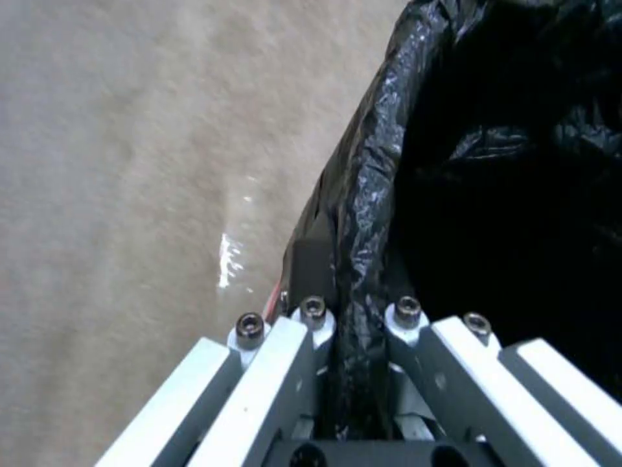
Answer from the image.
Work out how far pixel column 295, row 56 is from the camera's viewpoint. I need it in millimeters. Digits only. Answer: 660
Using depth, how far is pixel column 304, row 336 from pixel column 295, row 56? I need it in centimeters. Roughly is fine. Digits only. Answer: 65
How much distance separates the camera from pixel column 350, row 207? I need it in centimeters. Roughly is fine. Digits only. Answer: 10
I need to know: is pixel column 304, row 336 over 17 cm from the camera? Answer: no
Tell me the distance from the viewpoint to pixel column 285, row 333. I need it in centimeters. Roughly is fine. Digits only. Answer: 8
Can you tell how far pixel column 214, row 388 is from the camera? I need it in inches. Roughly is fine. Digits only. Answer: 3
